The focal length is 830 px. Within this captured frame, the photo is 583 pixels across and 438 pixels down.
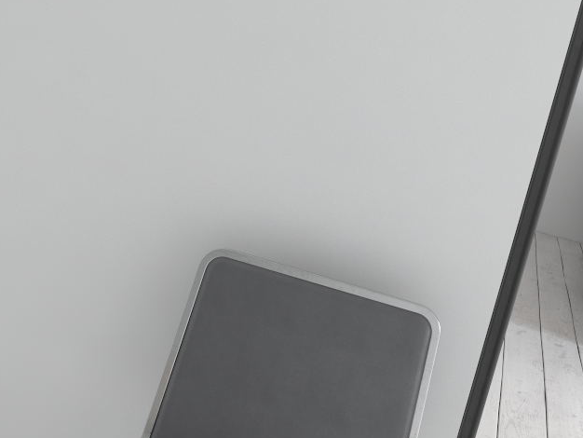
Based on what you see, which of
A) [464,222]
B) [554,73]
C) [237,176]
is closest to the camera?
[554,73]

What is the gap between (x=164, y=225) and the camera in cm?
155

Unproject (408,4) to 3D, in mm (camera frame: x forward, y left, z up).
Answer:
(1355, -194, 355)

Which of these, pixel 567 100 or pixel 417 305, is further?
pixel 567 100

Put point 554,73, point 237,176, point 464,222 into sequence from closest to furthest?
point 554,73, point 464,222, point 237,176

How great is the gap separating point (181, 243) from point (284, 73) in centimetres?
37

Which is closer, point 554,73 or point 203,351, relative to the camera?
point 554,73

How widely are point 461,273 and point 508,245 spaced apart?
0.31ft

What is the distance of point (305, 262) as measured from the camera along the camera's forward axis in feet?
4.88

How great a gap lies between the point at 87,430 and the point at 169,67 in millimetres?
740

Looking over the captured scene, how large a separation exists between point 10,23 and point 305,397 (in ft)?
2.87

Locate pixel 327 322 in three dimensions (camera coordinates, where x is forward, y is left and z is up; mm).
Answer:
(1356, -59, -170)

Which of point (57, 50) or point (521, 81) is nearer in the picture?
point (521, 81)

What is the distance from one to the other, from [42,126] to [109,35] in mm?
221

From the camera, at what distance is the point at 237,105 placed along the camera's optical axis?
4.81ft

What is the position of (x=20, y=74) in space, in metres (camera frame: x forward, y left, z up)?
(1.57, 0.51, 0.27)

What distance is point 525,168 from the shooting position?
4.43 feet

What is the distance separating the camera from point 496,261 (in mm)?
1393

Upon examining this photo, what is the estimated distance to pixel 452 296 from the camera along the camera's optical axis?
56.1 inches

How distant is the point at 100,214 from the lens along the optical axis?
1580mm

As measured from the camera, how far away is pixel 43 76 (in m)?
1.56

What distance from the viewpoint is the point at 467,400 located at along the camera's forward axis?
4.77ft

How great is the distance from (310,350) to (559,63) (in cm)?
62
